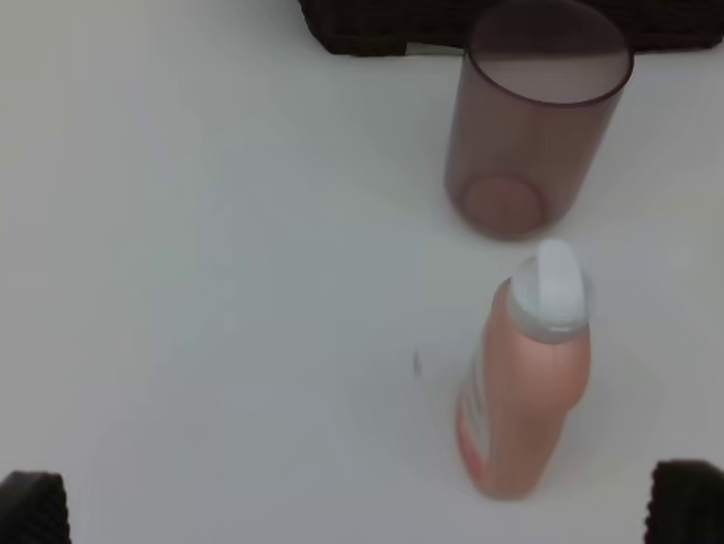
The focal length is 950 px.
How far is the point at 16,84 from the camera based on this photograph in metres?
0.51

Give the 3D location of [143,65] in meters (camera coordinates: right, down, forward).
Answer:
(-0.120, -0.113, 0.519)

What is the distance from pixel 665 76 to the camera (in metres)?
0.54

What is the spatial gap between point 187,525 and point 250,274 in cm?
12.2

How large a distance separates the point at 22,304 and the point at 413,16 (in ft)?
0.81

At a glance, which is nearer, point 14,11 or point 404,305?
point 404,305

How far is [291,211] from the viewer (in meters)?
0.47

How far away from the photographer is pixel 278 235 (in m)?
0.46

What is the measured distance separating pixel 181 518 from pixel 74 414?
0.07 meters

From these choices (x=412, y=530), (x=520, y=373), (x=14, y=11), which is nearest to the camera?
(x=520, y=373)

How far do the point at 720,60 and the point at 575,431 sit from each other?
0.26 metres

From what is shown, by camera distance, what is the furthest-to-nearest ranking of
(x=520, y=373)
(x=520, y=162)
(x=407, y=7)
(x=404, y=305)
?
(x=407, y=7) > (x=404, y=305) > (x=520, y=162) > (x=520, y=373)

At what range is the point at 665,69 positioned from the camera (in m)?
0.54

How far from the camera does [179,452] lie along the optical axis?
1.301 feet

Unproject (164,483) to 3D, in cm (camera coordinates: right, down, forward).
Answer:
(-8.1, 8.6, 38.9)

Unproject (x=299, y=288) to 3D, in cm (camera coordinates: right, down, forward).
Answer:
(-2.9, 0.8, 44.6)

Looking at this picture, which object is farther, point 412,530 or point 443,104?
point 443,104

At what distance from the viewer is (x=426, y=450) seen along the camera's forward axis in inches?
15.95

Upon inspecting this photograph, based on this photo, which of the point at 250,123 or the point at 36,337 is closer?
the point at 36,337

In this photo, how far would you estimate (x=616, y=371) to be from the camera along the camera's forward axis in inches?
17.04

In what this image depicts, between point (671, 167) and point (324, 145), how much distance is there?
0.593 feet

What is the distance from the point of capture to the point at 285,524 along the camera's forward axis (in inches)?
15.07

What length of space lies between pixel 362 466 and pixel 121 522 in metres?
0.10
